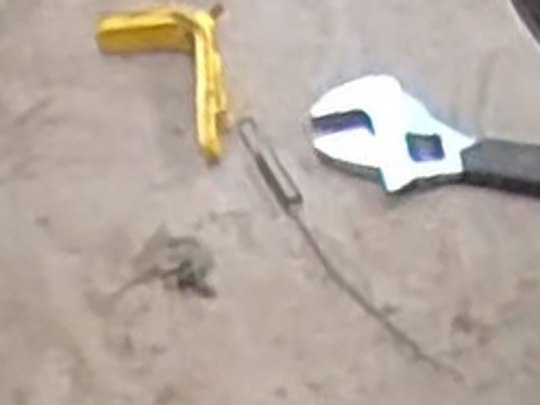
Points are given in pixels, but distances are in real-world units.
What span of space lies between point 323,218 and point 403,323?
8.2 centimetres

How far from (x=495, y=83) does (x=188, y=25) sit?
0.625ft

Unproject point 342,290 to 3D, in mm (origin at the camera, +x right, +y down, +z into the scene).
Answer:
(39, 47, 789)

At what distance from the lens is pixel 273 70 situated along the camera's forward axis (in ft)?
2.927

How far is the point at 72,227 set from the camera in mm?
845

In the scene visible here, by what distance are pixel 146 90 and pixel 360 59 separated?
132mm

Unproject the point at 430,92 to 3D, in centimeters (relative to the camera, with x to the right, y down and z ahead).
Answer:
(9.4, -6.5, 86.5)

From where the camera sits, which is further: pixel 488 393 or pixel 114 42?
pixel 114 42

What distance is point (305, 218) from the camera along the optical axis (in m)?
0.824

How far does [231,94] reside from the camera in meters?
0.882

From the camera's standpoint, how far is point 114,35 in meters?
0.921

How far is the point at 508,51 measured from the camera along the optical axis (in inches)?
34.69

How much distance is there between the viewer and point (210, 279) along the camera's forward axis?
2.643 ft

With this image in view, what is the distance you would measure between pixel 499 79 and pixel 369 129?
92mm

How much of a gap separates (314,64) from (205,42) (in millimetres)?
67

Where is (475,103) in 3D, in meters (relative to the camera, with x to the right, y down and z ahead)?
(0.120, -0.058, 0.857)

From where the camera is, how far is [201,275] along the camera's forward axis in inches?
31.85

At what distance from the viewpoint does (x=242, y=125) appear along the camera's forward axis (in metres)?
0.870

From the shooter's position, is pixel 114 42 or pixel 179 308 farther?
pixel 114 42

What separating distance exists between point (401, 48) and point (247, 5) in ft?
0.342
